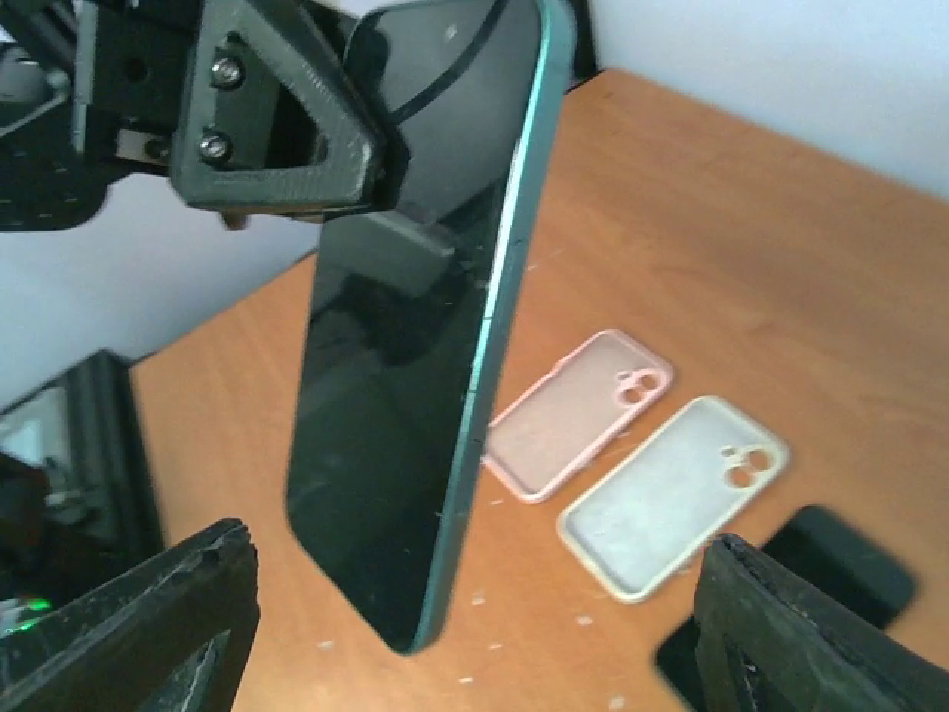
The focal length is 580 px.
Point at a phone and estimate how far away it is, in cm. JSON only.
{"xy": [466, 77], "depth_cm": 11.5}
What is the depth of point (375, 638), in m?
0.400
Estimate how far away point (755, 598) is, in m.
0.073
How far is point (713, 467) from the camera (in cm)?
39.9
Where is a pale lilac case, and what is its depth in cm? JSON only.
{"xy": [544, 438], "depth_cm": 45.1}
